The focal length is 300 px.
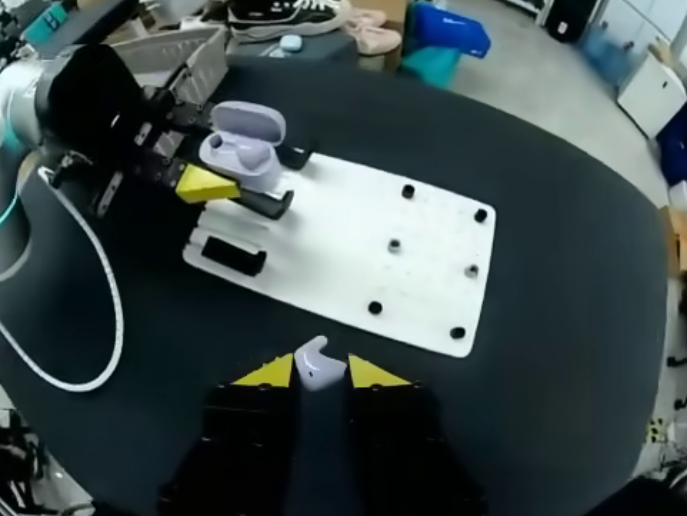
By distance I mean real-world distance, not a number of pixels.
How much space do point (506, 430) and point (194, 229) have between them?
38.5cm

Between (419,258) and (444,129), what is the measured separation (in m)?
0.177

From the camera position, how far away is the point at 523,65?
4.818ft

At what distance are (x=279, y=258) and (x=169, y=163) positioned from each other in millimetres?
141

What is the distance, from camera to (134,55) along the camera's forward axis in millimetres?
354

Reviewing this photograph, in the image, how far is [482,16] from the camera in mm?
1658

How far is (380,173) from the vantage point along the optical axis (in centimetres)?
30.6

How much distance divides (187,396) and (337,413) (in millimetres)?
147

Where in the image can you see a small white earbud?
(312, 360)

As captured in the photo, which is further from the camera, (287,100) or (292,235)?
(287,100)

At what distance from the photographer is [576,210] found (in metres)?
0.304

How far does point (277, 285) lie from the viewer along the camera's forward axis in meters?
0.273

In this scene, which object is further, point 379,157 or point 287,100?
point 287,100

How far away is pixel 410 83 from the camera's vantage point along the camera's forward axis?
0.362 meters

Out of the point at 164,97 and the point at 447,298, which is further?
the point at 447,298

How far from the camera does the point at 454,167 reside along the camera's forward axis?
0.318 meters

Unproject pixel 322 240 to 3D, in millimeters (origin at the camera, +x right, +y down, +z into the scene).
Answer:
(-20, -16, 285)

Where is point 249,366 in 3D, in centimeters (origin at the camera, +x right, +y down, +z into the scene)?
(-8.6, 10.2, 25.8)
